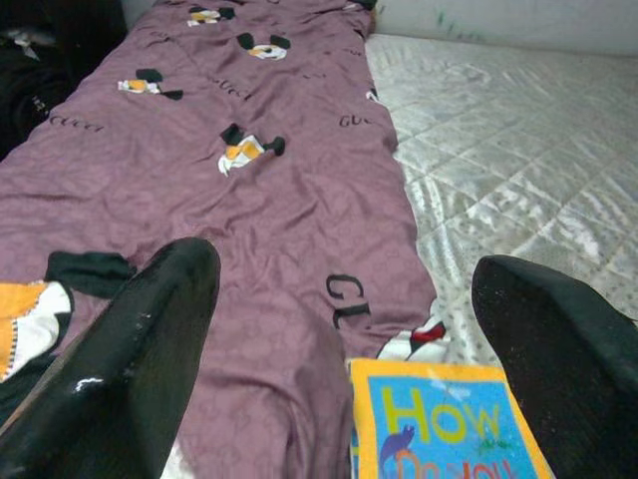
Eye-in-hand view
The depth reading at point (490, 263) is 0.09m.
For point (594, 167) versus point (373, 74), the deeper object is point (373, 74).
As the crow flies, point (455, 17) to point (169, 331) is 1.39m.
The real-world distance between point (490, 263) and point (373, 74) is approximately 0.96m.
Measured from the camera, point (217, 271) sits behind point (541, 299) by 0.03m.
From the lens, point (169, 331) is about 0.07m away.
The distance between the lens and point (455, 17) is 1.21m.
